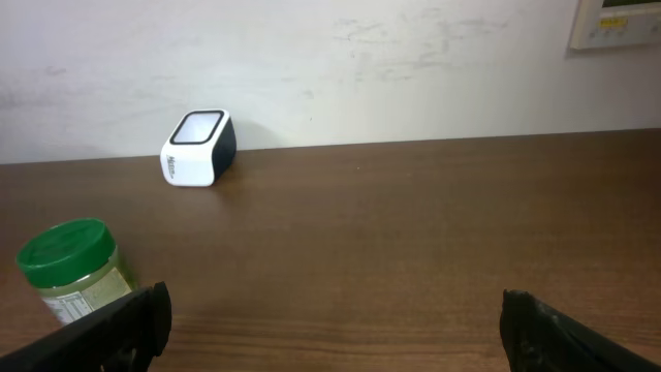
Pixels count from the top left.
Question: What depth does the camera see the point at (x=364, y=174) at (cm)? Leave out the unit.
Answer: 51.9

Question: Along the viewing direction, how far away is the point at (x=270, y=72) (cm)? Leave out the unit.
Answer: 56.6

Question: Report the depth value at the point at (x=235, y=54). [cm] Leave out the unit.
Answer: 55.4

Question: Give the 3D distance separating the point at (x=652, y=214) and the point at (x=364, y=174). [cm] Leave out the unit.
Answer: 34.6

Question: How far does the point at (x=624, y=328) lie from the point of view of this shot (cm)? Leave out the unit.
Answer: 26.2

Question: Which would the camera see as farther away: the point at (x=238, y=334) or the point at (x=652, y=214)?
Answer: point at (x=652, y=214)

